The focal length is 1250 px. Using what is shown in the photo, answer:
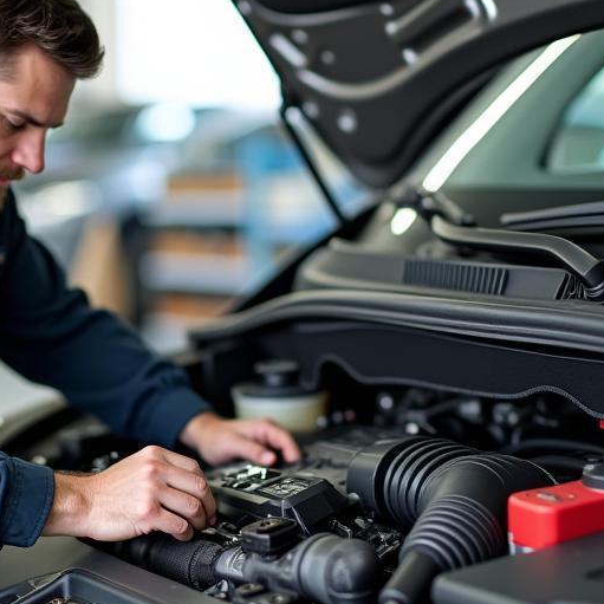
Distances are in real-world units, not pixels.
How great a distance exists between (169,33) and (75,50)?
9.14m

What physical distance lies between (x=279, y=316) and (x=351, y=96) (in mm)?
450

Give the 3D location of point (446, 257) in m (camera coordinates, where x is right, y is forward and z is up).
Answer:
(0.19, 1.70, 0.06)

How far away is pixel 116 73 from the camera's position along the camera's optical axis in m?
11.0

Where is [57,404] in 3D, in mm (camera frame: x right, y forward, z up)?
(-395, 1995, -166)

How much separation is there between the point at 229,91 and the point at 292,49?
822cm

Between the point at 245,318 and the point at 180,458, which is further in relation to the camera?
the point at 245,318

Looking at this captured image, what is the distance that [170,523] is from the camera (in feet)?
4.40

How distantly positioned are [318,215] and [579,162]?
4.19m

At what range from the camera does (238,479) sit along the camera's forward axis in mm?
1529

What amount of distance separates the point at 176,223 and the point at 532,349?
5233 millimetres

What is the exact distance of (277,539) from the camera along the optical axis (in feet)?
4.15

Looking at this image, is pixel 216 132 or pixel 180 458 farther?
pixel 216 132

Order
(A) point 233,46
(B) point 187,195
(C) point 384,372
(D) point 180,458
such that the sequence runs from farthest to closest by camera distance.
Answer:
(A) point 233,46 → (B) point 187,195 → (C) point 384,372 → (D) point 180,458

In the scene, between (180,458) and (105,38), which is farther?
(105,38)

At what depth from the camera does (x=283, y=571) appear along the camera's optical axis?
121 centimetres

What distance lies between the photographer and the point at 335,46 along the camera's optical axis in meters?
1.99

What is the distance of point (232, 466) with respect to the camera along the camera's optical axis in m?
1.66

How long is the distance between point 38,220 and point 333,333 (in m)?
4.81

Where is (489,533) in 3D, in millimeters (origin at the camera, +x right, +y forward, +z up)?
(183, 1228, -226)

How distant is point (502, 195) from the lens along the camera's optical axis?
1889 mm

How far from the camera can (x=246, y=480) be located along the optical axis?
1514mm

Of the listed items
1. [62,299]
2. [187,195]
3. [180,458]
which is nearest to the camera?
[180,458]
